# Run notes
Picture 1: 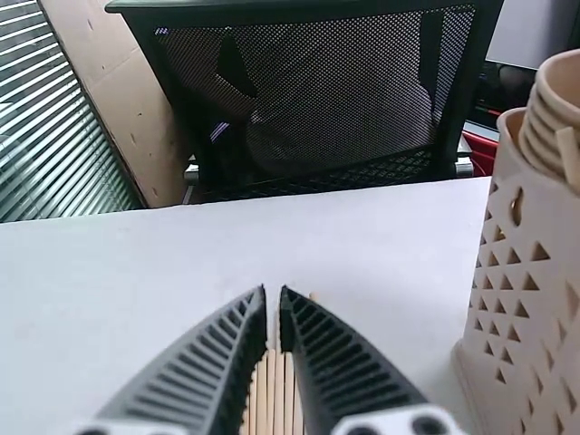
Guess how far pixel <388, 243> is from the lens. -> About 35.0 centimetres.
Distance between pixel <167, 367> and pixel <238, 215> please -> Around 31.1 centimetres, point to point.
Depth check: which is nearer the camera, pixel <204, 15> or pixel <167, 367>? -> Pixel <167, 367> is nearer the lens.
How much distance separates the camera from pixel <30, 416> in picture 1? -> Approximately 25.8 centimetres.
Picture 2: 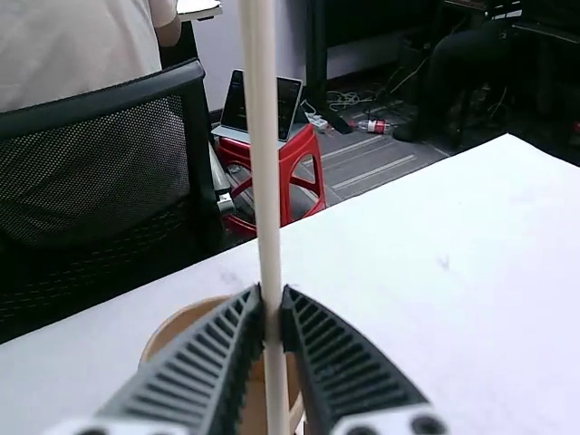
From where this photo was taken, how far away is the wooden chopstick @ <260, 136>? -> Roughly 10.8 centimetres from the viewpoint.
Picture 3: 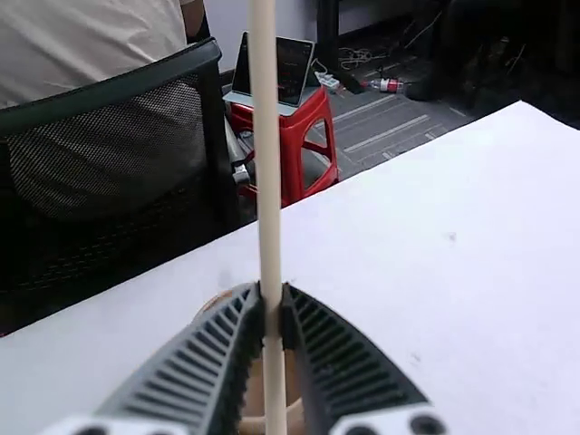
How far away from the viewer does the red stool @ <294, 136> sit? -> It's 114.1 centimetres away.
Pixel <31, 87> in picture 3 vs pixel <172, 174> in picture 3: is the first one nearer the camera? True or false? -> true
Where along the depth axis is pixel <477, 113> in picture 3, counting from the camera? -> Looks like 180.4 centimetres.
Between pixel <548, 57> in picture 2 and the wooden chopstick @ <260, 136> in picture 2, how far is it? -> Around 171.6 centimetres, point to point.
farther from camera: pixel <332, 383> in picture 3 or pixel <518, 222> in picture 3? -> Pixel <518, 222> in picture 3 is further away.
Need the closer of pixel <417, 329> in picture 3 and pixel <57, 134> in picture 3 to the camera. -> It looks like pixel <417, 329> in picture 3 is nearer.
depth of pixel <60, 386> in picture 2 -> 36.5 centimetres.
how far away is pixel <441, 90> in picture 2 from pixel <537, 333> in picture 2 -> They're about 156.2 centimetres apart.
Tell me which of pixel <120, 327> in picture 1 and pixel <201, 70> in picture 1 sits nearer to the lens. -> Pixel <120, 327> in picture 1 is in front.
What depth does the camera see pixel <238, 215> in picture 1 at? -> Its depth is about 40.1 centimetres.
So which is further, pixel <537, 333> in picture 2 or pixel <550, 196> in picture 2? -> Pixel <550, 196> in picture 2, by depth.
